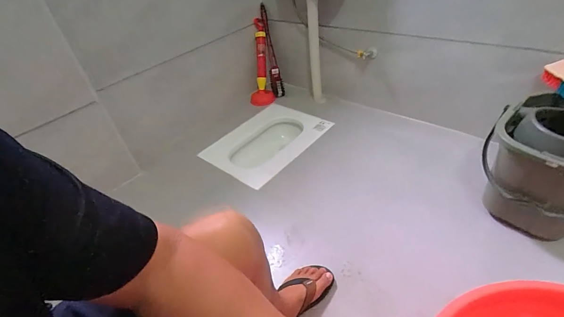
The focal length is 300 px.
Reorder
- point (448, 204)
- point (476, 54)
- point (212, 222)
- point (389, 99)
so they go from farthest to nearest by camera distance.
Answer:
point (389, 99) > point (476, 54) > point (448, 204) > point (212, 222)

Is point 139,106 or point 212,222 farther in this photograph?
point 139,106

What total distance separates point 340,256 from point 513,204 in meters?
0.52

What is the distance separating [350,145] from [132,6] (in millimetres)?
1070

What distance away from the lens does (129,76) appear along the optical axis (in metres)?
1.28

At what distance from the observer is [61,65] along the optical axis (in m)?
0.93

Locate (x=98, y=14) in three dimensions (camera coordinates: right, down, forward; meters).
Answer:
(-0.668, -0.525, 1.100)

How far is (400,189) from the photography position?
1191 millimetres

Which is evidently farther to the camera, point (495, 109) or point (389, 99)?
point (389, 99)

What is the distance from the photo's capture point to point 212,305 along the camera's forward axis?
325 mm

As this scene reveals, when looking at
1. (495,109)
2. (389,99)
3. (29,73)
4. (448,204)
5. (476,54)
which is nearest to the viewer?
(29,73)

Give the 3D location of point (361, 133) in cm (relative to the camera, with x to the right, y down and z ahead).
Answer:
(37.9, -11.7, 142.9)

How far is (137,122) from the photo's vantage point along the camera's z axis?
1381 mm

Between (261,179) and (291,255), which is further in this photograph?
(261,179)

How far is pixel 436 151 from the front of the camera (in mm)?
1252

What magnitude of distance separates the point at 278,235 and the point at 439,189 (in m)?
0.63

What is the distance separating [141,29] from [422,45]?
1.14 metres

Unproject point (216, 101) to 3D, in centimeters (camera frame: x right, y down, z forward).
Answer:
(-37.3, -32.5, 171.0)

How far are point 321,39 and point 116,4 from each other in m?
0.86

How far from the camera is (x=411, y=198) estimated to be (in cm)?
115.8

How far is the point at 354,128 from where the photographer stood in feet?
4.76

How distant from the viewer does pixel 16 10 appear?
2.661ft

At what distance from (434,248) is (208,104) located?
129.0 cm
